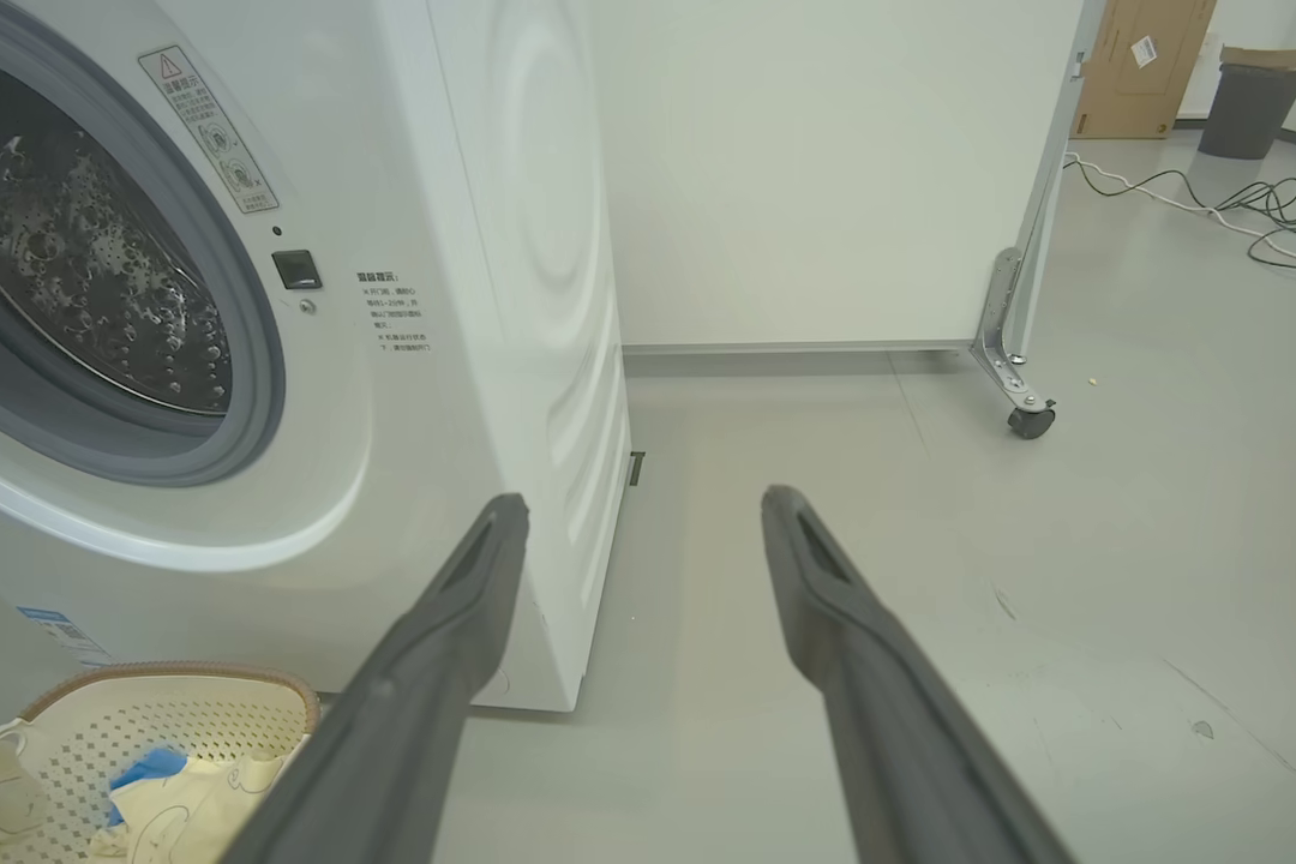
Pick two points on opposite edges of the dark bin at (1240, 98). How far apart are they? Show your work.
True span ≈ 24.1 cm
Edge pixels: (1214, 93), (1289, 110)
Span in the image = sqrt((1289 - 1214)^2 + (110 - 93)^2) = 77 px
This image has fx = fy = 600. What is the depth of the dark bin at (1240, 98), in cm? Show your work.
Distance from the camera = focal length * true span / span in the image = 600 * 24.1 / 77 = 187.8 cm
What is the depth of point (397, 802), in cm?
6.0
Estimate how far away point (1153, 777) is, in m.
0.504
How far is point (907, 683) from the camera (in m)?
0.073
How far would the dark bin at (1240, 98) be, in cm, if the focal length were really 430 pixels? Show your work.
Distance from the camera = focal length * true span / span in the image = 430 * 24.1 / 77 = 134.6 cm
